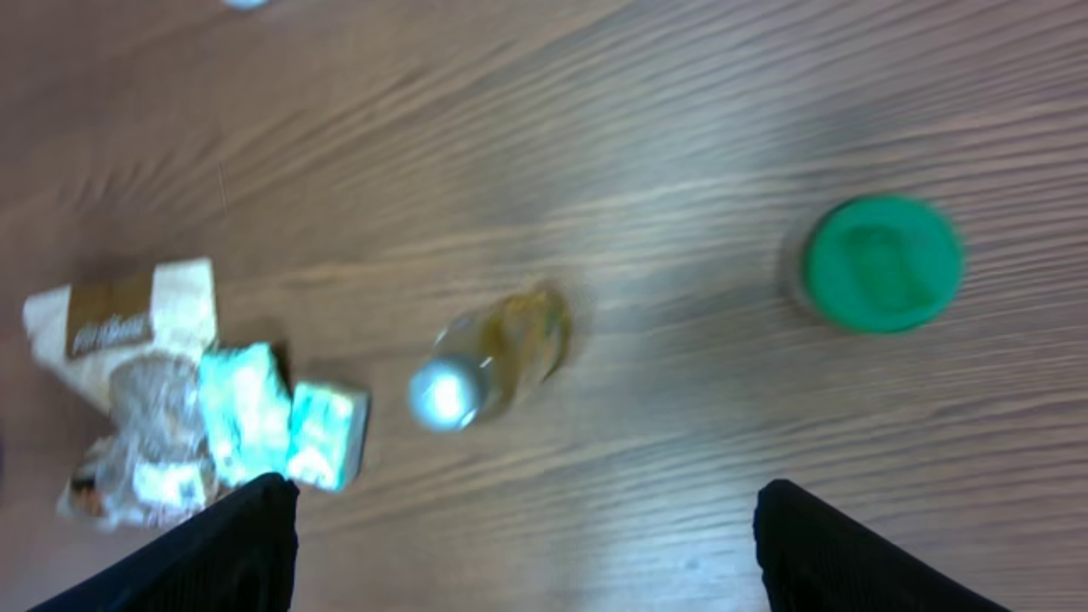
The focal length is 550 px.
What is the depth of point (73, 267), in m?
0.495
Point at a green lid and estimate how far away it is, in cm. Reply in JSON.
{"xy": [881, 257], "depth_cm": 25.2}
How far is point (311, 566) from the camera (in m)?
0.465
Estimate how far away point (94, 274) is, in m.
0.490
